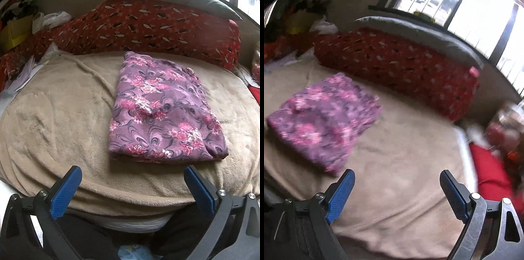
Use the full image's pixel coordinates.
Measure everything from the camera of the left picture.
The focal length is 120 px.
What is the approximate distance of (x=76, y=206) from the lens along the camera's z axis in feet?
0.57

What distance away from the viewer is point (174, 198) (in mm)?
168

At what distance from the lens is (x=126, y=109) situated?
8.30 inches

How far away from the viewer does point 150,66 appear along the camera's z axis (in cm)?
28.8

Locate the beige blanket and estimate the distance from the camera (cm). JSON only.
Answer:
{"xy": [58, 120], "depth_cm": 23.8}

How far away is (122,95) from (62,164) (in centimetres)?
17.1

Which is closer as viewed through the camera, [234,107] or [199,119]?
[199,119]

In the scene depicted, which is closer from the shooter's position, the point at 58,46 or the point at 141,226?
the point at 141,226

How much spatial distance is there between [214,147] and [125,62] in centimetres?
29.5

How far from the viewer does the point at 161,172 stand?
0.19 meters

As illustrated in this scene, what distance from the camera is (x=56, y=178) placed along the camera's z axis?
18.5 centimetres

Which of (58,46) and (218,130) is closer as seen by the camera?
(218,130)

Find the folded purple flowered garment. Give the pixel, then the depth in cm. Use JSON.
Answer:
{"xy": [162, 112], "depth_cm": 21.5}

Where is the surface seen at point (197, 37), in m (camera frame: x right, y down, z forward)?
(0.311, -0.442, 0.394)

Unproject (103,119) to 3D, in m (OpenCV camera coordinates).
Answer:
(-0.053, -0.020, 0.238)

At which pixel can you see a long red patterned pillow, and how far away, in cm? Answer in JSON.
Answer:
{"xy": [148, 26], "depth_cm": 40.0}

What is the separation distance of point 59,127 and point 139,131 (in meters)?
0.17

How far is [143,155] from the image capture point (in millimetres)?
176

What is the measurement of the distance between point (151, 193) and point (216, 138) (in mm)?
162

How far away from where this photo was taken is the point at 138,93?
233 millimetres
